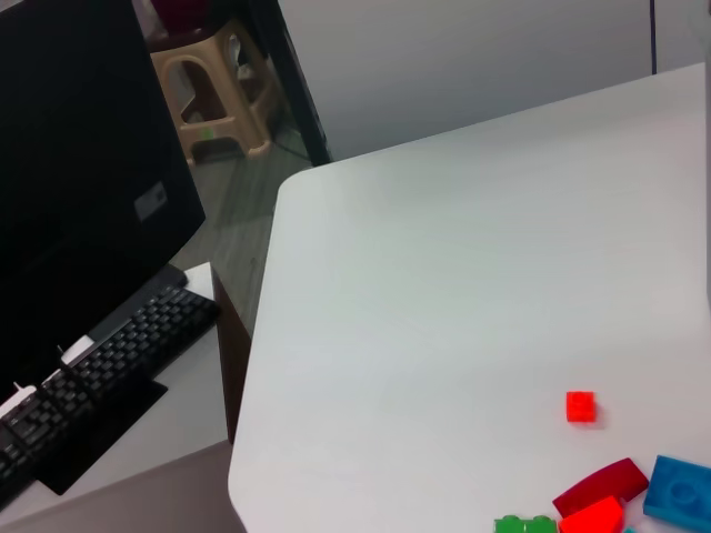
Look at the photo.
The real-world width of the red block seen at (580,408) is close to 16 mm.
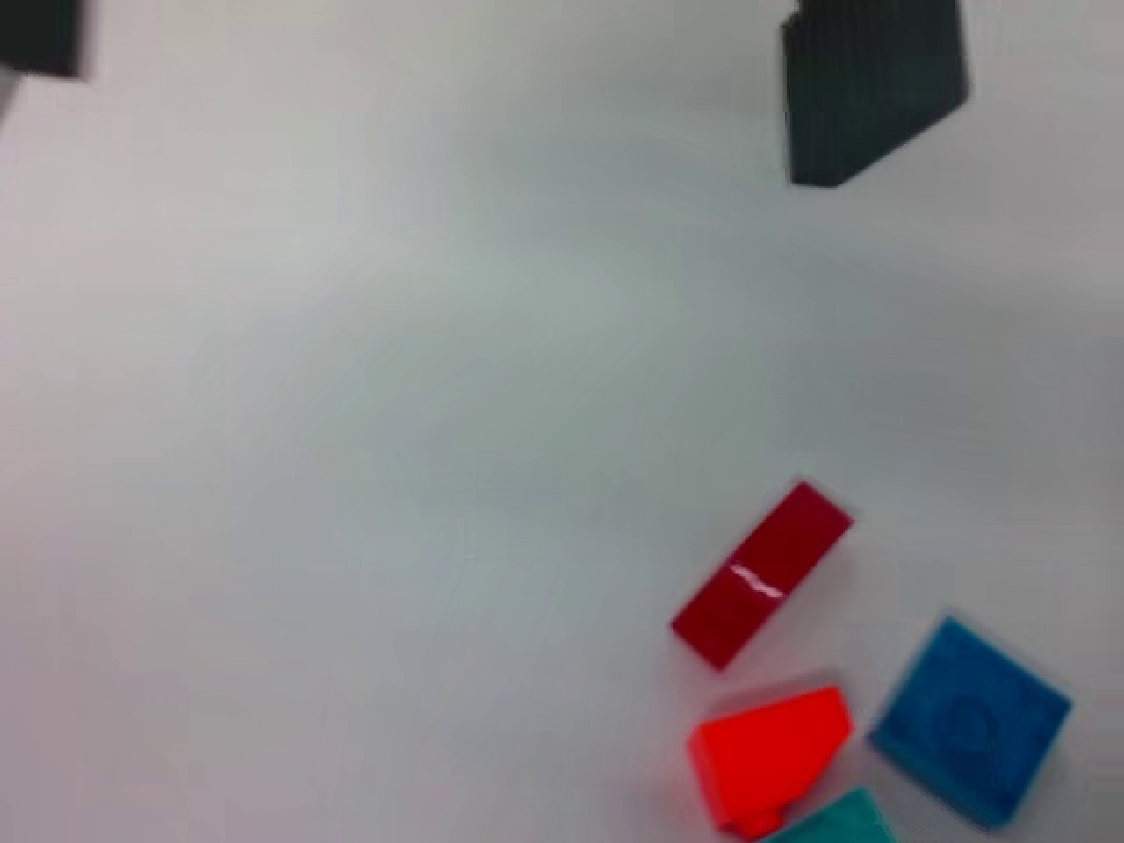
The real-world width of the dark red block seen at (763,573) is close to 15 mm.
